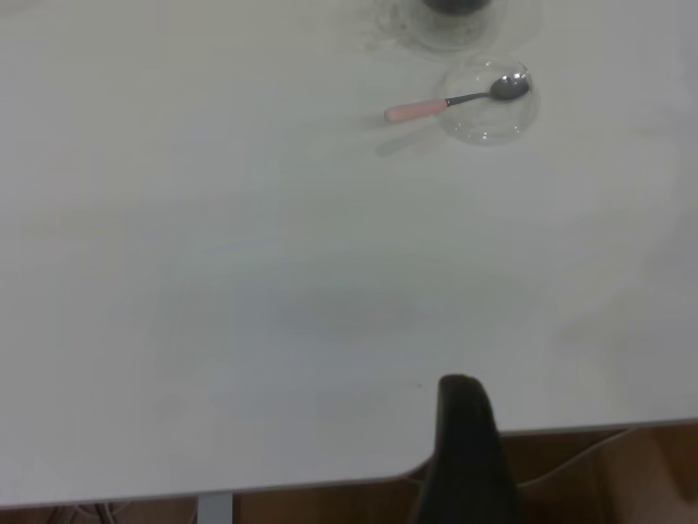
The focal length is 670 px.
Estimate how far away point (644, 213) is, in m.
0.525
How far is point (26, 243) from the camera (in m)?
0.519
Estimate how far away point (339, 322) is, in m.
0.488
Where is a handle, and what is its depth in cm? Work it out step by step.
Location: (400, 114)
Edge pixels: (384, 116), (447, 104)
Apparent size = √((447 - 384)² + (116 - 104)²) = 64 px
Real size ≈ 5.5 cm
Depth = focal length × real size / apparent size = 670 × 5.5 / 64 = 57.6 cm
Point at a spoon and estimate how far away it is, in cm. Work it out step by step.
Location: (507, 87)
Edge pixels: (384, 115), (529, 83)
Apparent size = √((529 - 384)² + (115 - 83)²) = 148 px
Real size ≈ 12.9 cm
Depth = focal length × real size / apparent size = 670 × 12.9 / 148 = 58.4 cm
